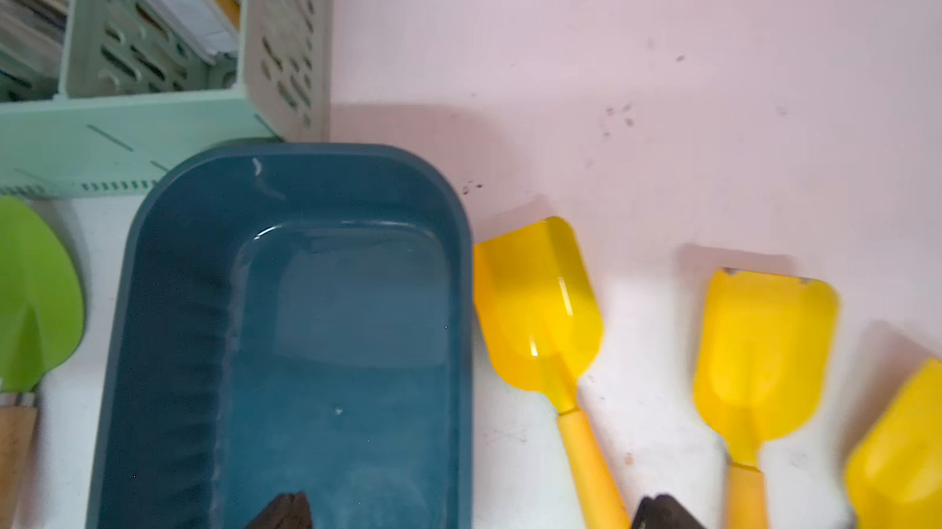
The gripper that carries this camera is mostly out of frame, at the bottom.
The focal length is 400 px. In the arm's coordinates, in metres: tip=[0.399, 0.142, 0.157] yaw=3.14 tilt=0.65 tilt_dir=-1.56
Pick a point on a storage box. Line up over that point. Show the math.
Storage box: at (177, 318)
Where the gripper would land: (489, 433)
Offset right in the picture ≈ -0.181 m
Offset up in the picture ≈ 0.061 m
Picture right, in the arm's axes = (cos(yaw), sin(yaw)) = (cos(3.14), sin(3.14)) = (-1.000, 0.002)
Picture up, in the arm's axes = (-sin(yaw), cos(yaw)) = (-0.002, -1.000)
Move = offset right * picture right + offset up * picture up = -0.181 * (-1.000, 0.002) + 0.061 * (-0.002, -1.000) = (0.181, -0.061) m
New position = tip + move = (0.399, 0.142) + (0.181, -0.061) = (0.580, 0.081) m
Distance to move = sqrt(0.181^2 + (-0.061)^2) = 0.191 m
Lined up to begin with (within 0.02 m)? 0.191 >= 0.02, so no
